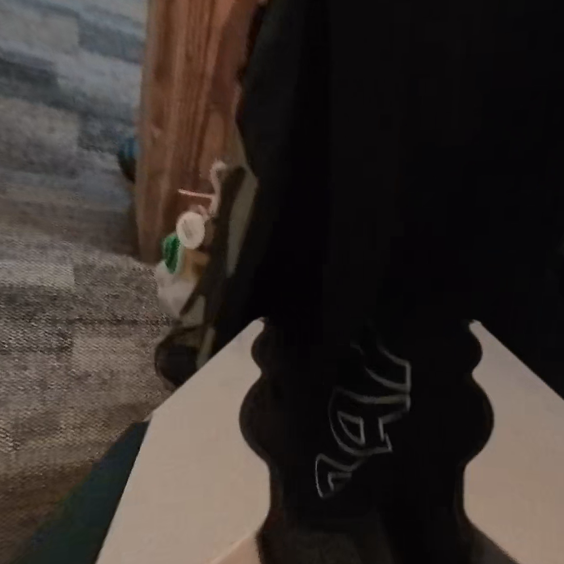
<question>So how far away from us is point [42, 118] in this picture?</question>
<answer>Approx. 131.8 centimeters.</answer>
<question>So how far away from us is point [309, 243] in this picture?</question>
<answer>Approx. 15.3 centimeters.</answer>
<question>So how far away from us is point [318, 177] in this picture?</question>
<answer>Approx. 14.6 centimeters.</answer>
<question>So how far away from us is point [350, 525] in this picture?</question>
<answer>Approx. 26.9 centimeters.</answer>
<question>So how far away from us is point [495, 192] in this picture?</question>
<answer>Approx. 12.8 centimeters.</answer>
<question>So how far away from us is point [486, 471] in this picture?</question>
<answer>Approx. 7.0 centimeters.</answer>
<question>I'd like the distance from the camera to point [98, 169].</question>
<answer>Approx. 126.2 centimeters.</answer>
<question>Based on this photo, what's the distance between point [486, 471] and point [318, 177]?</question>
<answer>Approx. 10.1 centimeters.</answer>
